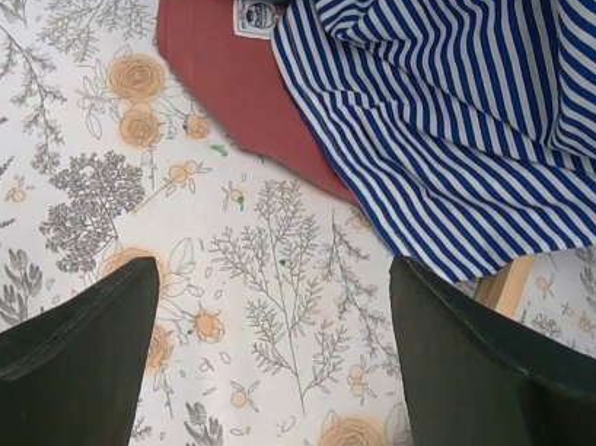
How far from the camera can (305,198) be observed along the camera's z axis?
403 mm

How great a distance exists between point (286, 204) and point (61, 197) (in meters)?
0.148

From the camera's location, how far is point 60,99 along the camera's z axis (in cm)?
38.3

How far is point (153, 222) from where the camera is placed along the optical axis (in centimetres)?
37.1

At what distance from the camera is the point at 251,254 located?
0.380m

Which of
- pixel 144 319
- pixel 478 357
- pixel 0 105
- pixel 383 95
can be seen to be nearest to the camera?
pixel 478 357

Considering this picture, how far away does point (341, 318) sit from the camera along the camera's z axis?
0.381 metres

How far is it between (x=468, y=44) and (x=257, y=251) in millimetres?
189

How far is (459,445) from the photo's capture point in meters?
0.096

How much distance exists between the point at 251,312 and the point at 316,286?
0.157 ft

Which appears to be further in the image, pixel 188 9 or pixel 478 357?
pixel 188 9

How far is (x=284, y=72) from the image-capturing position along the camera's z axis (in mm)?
423

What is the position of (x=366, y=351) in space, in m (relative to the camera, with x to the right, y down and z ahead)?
(0.044, 0.083, 0.377)

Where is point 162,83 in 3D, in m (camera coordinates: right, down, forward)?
(-0.098, -0.100, 0.405)

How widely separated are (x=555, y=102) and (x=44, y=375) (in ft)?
1.100

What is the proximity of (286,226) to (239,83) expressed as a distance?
4.38 inches

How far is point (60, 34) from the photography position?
398mm

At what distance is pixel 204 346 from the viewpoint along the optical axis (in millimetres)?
353

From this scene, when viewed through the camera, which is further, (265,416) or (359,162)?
(359,162)

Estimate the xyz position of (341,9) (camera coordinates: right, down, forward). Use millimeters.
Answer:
(31, -155, 409)

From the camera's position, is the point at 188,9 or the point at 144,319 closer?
the point at 144,319

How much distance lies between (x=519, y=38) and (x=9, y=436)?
1.144 ft

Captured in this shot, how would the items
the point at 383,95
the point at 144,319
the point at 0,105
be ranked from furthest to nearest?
the point at 383,95 → the point at 0,105 → the point at 144,319
